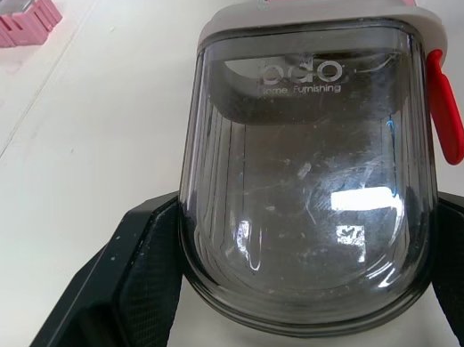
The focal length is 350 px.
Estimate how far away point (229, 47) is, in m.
0.10
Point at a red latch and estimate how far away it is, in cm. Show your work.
Pixel: (445, 121)
Edges: (427, 56), (460, 162)
Span in the image = sqrt((460 - 427)^2 + (162 - 56)^2) = 111 px
True span: about 3.2 cm
Depth = focal length * true span / span in the image = 350 * 3.2 / 111 = 10.1 cm
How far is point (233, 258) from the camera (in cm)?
8.3
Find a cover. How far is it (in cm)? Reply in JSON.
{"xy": [311, 172], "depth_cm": 8.7}
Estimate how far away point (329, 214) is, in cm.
8.3
